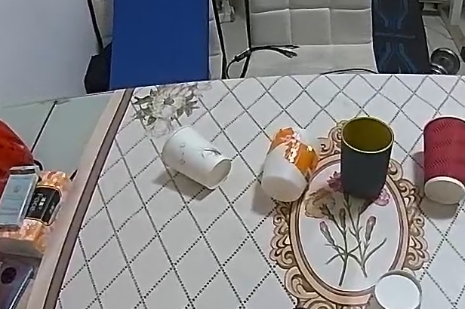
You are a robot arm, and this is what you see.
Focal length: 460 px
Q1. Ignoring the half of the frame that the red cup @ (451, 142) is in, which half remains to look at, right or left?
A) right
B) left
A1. B) left

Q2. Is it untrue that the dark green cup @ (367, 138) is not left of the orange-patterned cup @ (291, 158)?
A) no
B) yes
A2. A) no

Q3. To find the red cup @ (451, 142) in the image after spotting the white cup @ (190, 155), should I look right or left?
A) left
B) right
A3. B) right

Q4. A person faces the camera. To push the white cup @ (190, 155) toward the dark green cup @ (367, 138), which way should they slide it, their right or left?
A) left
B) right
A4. A) left

